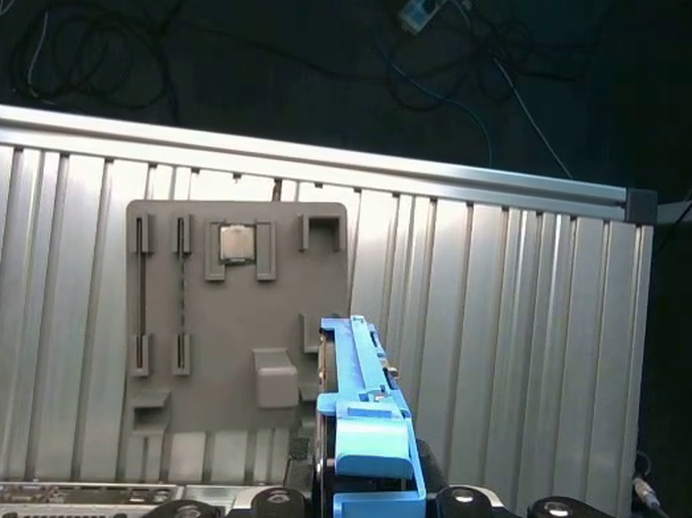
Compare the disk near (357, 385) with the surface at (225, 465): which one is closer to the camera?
The disk near (357, 385).
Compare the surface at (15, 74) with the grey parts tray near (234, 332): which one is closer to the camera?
The grey parts tray near (234, 332).
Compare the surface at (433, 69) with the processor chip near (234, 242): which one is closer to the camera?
The processor chip near (234, 242).
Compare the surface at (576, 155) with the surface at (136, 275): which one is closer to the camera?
The surface at (136, 275).
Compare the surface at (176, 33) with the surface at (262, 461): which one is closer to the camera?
The surface at (262, 461).
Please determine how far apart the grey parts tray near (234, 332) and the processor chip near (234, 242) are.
3.3 inches.
